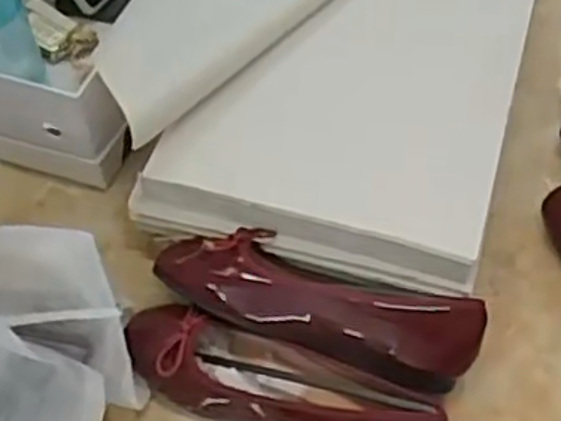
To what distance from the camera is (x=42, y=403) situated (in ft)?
1.889

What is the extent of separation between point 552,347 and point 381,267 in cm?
15.5

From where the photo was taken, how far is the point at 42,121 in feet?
2.406

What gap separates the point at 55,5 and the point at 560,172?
53.2 cm

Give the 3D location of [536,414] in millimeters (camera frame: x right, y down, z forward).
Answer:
(191, 151, 651)

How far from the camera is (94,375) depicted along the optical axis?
0.612 metres

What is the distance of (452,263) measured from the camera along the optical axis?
0.641 m

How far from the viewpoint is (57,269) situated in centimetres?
62.4

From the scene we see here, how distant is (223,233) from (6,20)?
0.286 meters

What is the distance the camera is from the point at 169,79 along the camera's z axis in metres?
0.686

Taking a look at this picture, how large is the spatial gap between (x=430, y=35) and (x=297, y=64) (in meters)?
0.171

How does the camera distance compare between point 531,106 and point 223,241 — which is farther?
point 531,106

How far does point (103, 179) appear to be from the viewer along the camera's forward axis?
2.524ft

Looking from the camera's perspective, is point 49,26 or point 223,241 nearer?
point 223,241

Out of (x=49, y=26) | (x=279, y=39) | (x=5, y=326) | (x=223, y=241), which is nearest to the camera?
(x=5, y=326)

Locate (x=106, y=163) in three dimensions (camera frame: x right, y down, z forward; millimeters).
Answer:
(-151, -42, 757)

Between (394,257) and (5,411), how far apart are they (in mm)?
283

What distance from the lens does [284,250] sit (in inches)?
26.45

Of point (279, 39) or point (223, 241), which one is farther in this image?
point (279, 39)

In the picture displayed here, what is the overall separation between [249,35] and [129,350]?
0.274m

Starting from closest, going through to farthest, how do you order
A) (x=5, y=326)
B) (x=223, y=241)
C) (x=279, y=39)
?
(x=5, y=326) < (x=223, y=241) < (x=279, y=39)

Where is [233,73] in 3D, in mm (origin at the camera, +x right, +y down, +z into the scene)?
(-40, -117, 731)

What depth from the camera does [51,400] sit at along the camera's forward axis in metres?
0.580
